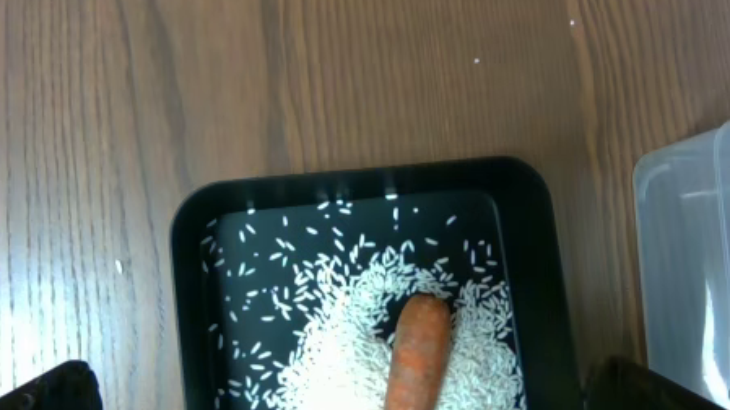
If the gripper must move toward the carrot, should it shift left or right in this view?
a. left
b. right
b
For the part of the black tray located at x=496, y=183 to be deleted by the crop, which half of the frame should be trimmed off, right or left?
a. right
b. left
a
